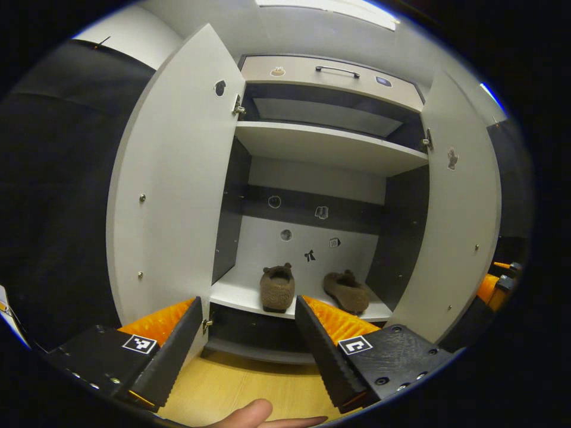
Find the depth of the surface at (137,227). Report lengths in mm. 152mm.
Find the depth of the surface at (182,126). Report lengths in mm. 196mm.
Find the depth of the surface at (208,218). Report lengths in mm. 336mm.
